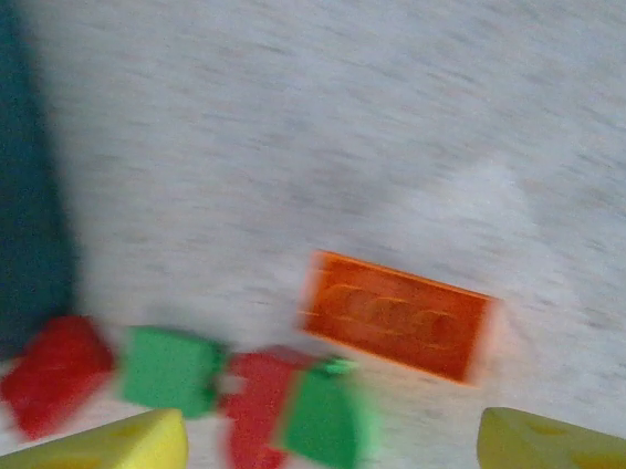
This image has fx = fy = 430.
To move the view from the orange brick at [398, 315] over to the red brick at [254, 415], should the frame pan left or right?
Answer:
left
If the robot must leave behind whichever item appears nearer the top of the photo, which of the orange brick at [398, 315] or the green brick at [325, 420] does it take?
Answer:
the green brick
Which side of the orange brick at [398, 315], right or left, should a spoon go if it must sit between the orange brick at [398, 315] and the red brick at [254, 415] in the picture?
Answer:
left
